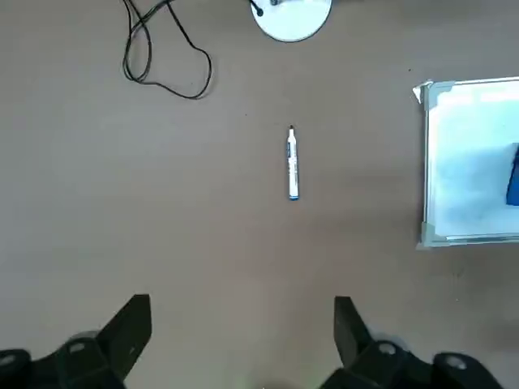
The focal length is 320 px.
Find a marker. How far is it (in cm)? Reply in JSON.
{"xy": [290, 141], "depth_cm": 57.4}
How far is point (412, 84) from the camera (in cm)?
55.2
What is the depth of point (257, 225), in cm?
60.7
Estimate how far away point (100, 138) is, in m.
0.598
